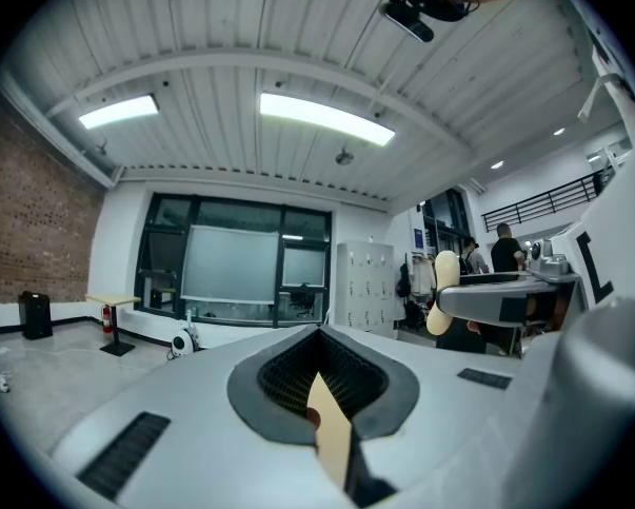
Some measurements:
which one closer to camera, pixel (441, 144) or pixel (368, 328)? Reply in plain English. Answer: Pixel (441, 144) is nearer the lens.
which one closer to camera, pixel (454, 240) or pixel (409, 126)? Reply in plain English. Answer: Pixel (409, 126) is nearer the lens.
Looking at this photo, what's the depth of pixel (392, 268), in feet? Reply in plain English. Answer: Depth: 8.0 feet.
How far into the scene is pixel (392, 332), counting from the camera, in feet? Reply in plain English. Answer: 7.4 feet.
